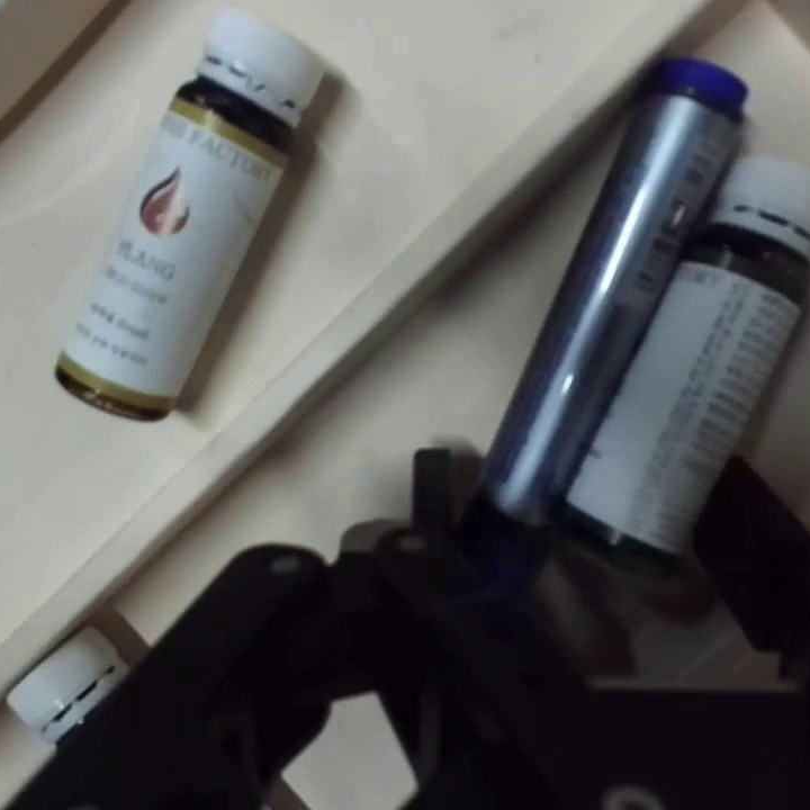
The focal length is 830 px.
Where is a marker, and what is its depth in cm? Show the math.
Location: (601, 304)
Opposite edges: (496, 511), (718, 67)
Span in pixels = sqrt((718 - 496)^2 + (511 - 67)^2) = 496 px
Real span ≈ 9.0 cm
Distance from the camera = focal length * real span / span in pixels = 830 * 9.0 / 496 = 15.1 cm
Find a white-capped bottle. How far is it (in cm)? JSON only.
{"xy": [686, 405], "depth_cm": 15.1}
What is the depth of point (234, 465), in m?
0.173
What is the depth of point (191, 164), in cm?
15.5
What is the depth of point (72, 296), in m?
0.178
